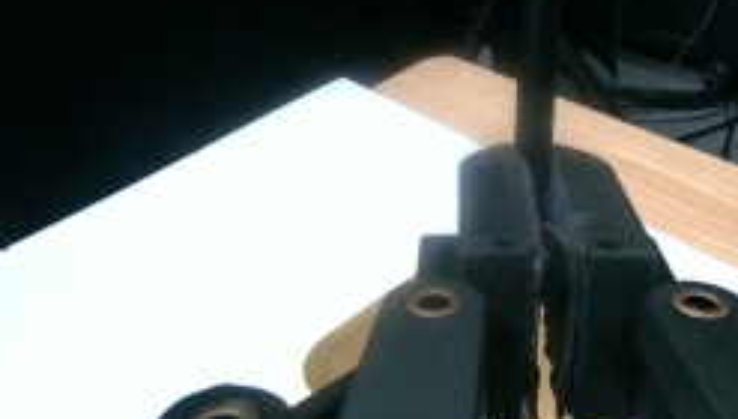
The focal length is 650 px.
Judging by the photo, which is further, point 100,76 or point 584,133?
point 100,76

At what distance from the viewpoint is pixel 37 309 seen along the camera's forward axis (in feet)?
1.226

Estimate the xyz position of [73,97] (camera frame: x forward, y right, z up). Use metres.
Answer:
(0.708, -0.298, 0.116)

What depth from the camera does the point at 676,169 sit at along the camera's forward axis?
0.373 m

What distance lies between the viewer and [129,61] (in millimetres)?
751

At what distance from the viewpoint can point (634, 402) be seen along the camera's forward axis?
0.241ft

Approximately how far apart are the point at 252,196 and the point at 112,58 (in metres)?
0.410

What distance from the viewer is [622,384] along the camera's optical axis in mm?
75

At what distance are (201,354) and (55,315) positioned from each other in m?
0.097

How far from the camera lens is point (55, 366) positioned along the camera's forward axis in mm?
337

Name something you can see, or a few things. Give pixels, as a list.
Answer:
- rod (536, 40)

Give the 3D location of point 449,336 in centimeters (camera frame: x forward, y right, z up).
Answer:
(6.7, 0.9, -1.3)

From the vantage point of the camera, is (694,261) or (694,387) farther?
(694,261)

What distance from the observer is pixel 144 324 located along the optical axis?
345 mm

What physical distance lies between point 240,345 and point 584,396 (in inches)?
10.20

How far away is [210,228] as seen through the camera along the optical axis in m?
0.396

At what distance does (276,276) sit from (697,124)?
1350 millimetres

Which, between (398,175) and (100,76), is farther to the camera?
(100,76)
